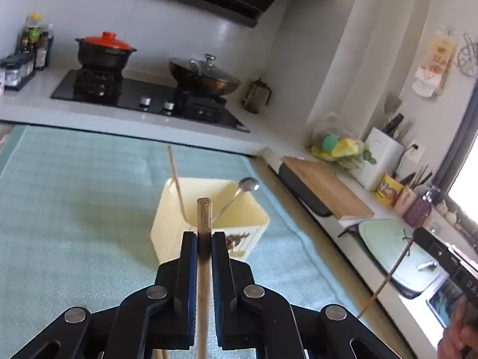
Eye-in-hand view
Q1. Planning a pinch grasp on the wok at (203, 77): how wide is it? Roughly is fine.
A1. ~0.27 metres.

